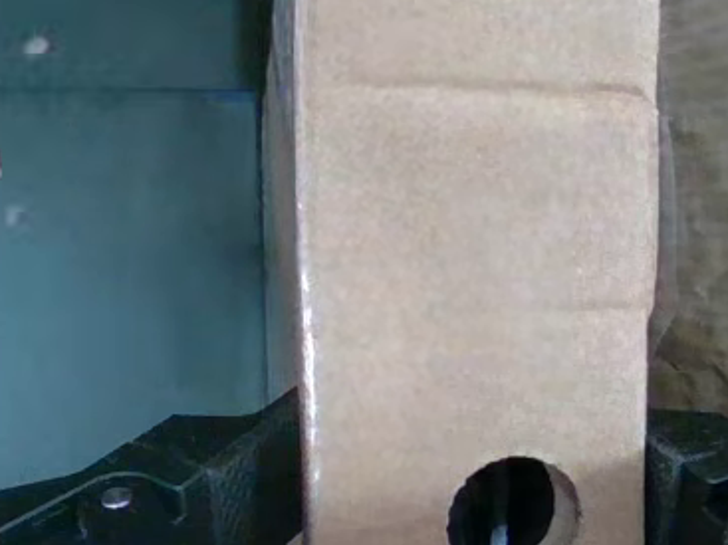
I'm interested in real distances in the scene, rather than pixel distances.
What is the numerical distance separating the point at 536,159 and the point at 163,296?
0.216 meters

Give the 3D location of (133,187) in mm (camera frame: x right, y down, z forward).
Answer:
(-80, -29, 311)

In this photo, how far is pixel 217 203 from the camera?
31.8cm

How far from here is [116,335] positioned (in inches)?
12.40

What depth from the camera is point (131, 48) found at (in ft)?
0.999

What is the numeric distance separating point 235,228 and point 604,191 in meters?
0.210

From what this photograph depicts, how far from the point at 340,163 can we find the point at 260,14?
0.674 ft

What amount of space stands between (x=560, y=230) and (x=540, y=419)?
0.028 meters

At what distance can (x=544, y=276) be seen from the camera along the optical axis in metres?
0.126

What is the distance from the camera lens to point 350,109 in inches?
4.83

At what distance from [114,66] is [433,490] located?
0.227 m

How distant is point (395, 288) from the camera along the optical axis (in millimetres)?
124

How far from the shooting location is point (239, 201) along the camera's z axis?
31.9 cm

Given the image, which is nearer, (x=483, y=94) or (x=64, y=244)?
(x=483, y=94)

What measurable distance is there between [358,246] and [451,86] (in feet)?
0.086

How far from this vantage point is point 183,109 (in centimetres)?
31.2

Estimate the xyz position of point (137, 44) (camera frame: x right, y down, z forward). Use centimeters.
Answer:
(-7.6, -7.7, 30.5)

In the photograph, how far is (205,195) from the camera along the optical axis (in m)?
0.316

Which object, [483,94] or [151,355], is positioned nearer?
[483,94]

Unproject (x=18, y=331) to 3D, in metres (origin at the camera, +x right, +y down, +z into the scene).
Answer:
(-0.121, 0.021, 0.308)

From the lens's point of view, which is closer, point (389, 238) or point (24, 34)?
point (389, 238)
